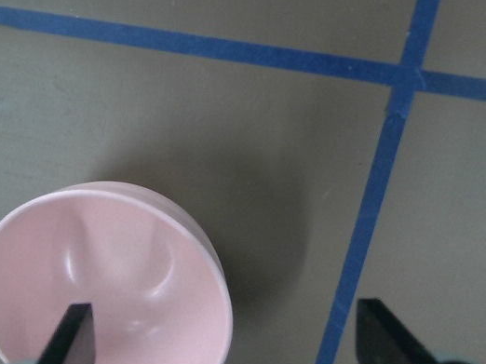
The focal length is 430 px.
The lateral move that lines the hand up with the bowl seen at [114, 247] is 2 in to the left.
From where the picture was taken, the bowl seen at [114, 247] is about 10 in away.
